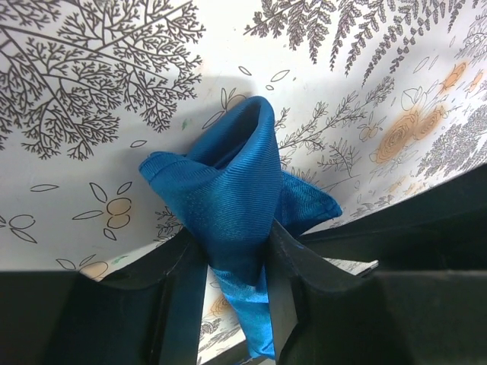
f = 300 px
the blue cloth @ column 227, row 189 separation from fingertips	5 centimeters
